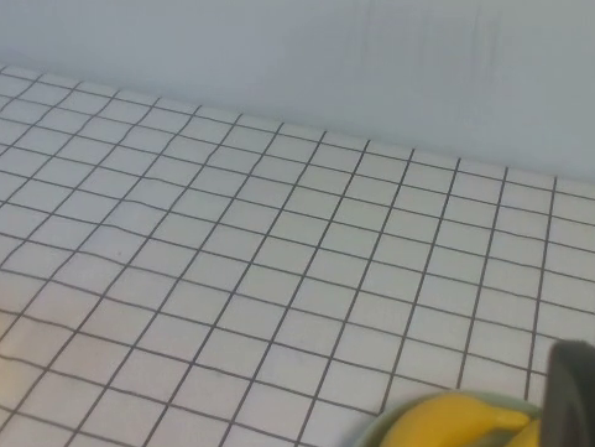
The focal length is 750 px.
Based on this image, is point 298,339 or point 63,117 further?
point 63,117

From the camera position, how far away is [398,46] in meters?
0.727

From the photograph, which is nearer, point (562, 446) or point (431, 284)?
point (562, 446)

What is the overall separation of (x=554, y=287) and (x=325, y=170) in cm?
26.2

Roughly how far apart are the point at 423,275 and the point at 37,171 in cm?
40.1

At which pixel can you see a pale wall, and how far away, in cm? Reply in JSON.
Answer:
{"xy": [423, 34], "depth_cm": 71.0}

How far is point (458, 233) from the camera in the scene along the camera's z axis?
2.300 feet

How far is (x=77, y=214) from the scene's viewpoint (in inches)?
28.14

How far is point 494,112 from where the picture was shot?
739 millimetres

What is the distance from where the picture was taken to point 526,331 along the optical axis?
1.971 feet

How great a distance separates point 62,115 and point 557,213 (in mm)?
542

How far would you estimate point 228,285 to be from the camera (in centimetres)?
63.9

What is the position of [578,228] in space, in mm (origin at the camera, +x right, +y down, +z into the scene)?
(267, 5, 709)

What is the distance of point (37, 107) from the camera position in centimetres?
87.2

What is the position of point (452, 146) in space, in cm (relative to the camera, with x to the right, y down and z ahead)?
(16.1, -8.0, 78.0)

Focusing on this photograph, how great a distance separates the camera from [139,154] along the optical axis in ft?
2.619

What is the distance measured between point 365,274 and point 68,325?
24.8cm

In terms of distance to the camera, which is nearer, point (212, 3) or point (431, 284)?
point (431, 284)
